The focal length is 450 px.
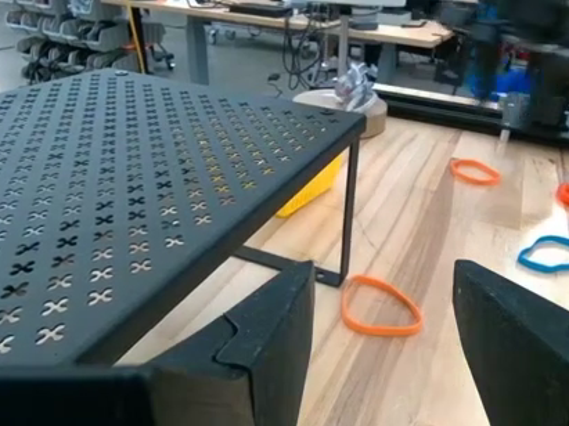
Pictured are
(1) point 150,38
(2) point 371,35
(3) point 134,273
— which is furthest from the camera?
(1) point 150,38

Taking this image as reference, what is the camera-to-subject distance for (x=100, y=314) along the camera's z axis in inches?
5.26

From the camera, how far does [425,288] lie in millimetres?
342

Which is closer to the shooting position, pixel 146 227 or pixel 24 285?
pixel 24 285

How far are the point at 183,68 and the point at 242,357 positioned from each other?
3.700 meters

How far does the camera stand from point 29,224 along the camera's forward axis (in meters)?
0.176

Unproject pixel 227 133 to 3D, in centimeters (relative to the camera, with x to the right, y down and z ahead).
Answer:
(-3.1, -4.5, 25.6)

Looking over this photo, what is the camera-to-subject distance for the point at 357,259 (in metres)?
0.378

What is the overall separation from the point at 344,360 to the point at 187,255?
167 millimetres

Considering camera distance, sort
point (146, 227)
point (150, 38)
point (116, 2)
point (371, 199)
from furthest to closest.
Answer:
point (150, 38) > point (116, 2) > point (371, 199) > point (146, 227)

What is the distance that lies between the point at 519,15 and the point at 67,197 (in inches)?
14.54

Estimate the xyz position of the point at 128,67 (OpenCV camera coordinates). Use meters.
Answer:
(-0.920, -0.875, 2.803)

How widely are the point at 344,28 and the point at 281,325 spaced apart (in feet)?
1.945

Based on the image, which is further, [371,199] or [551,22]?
[371,199]

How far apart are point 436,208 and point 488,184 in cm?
9.5

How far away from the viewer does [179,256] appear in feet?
0.515

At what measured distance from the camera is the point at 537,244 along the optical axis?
0.390m

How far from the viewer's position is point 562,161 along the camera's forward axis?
549 millimetres

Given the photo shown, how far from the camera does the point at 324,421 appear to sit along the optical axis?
0.249 metres

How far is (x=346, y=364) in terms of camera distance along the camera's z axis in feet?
0.929

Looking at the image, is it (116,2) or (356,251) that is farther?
(116,2)

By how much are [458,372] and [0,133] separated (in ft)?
0.964

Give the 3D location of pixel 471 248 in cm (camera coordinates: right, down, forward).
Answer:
(16.9, 3.2, 38.7)
